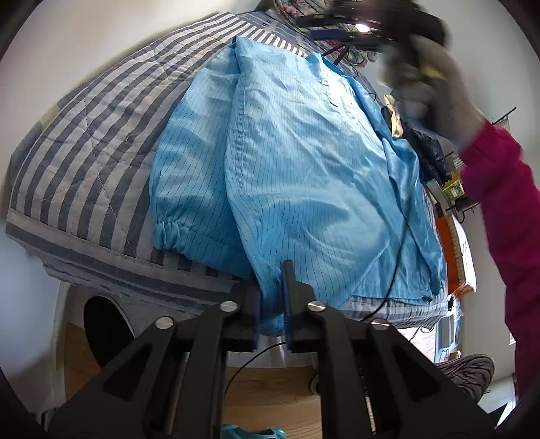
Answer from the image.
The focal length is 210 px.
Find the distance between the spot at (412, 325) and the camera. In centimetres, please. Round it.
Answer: 31 centimetres
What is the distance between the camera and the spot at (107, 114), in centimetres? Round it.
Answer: 14 centimetres
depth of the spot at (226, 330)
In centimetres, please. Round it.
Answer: 7 centimetres
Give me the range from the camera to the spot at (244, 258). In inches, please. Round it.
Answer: 6 inches
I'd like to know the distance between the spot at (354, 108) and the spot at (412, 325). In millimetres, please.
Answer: 575 millimetres
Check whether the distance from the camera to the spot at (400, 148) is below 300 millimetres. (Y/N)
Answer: N
